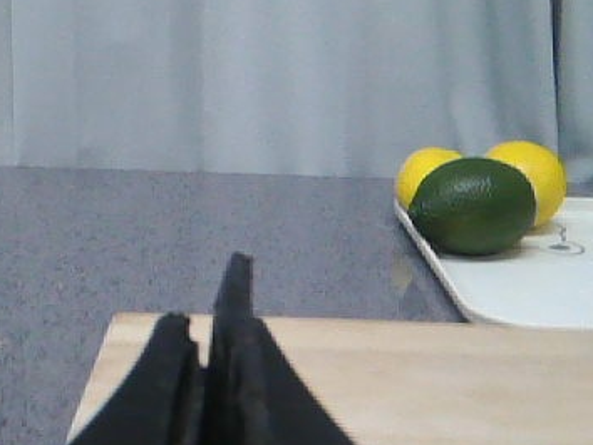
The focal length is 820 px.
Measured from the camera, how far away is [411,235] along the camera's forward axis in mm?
632

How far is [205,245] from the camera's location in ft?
1.927

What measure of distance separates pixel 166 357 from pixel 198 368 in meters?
0.015

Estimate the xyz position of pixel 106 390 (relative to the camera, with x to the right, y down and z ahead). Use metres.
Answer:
(-0.079, 0.070, 0.341)

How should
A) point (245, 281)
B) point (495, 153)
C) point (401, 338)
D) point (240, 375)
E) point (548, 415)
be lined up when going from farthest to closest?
point (495, 153) → point (401, 338) → point (548, 415) → point (245, 281) → point (240, 375)

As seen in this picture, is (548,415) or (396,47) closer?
(548,415)

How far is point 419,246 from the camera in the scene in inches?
22.54

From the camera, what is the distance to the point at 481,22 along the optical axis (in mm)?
774

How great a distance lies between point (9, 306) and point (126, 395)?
0.392 meters

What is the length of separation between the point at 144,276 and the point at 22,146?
0.325m

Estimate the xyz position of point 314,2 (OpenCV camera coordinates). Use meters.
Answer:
(0.016, -0.204, 0.758)

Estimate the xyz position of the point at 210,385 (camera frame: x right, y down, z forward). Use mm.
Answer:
(-13, 25, 125)

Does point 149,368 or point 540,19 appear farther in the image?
point 540,19

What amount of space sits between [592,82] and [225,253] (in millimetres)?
420

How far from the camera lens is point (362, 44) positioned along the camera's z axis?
77.3 centimetres

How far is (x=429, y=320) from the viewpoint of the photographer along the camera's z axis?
47.4cm

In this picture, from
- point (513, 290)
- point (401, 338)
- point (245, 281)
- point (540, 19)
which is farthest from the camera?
point (540, 19)

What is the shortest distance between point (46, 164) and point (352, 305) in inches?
16.35

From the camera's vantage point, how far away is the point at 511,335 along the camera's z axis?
423mm

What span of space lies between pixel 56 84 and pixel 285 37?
0.222 meters

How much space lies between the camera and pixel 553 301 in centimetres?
50.7

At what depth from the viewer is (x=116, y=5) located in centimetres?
74.2

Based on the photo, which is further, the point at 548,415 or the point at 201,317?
the point at 201,317
